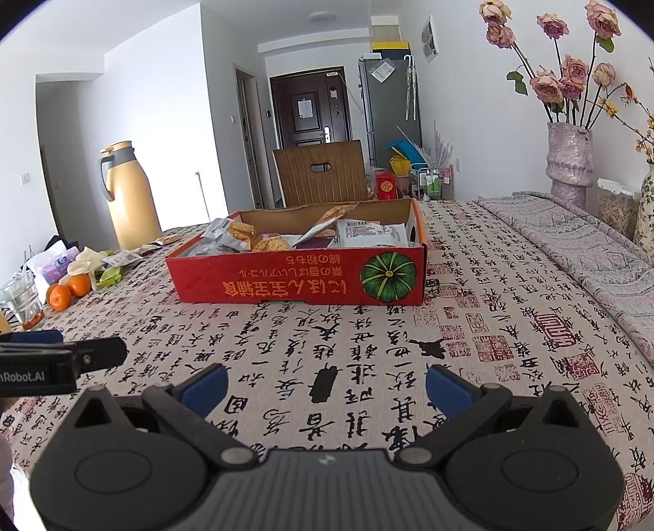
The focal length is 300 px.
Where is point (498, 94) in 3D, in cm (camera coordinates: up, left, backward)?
(87.1, -73.7, -95.4)

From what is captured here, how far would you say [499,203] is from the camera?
63.6 centimetres

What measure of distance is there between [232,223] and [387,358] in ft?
0.903

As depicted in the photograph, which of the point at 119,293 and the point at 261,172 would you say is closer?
the point at 119,293

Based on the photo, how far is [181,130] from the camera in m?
2.369

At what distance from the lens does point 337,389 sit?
23.1cm

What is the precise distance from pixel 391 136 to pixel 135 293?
291.3cm

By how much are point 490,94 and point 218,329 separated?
4.797 feet

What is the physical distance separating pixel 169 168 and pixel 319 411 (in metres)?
3.138

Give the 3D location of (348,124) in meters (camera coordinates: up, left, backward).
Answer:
(2.599, -0.300, -4.116)

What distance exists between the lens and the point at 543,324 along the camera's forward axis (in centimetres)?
25.5

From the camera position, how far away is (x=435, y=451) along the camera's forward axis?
56 millimetres

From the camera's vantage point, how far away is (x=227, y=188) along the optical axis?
2772mm

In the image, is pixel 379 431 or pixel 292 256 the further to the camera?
pixel 292 256

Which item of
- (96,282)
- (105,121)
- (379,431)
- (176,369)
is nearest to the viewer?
(379,431)

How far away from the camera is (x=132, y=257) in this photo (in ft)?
1.867

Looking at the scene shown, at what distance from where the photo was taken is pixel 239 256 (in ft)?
1.075
